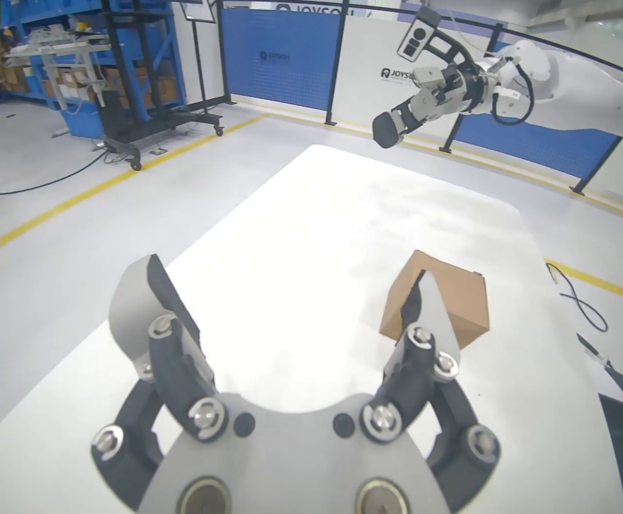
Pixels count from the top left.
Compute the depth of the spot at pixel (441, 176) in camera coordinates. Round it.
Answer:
about 211 cm
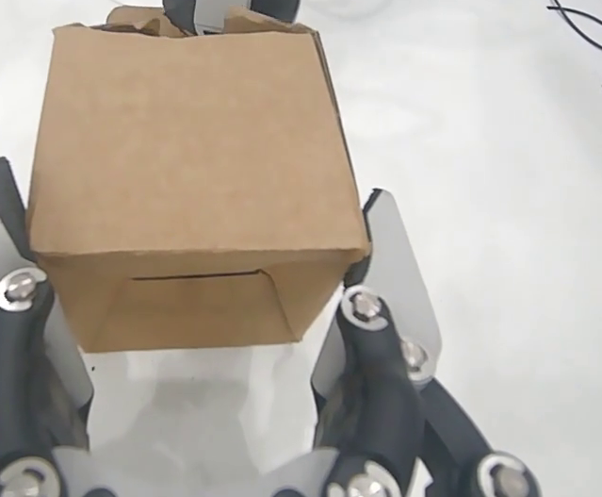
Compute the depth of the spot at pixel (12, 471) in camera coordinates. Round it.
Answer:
about 6 cm
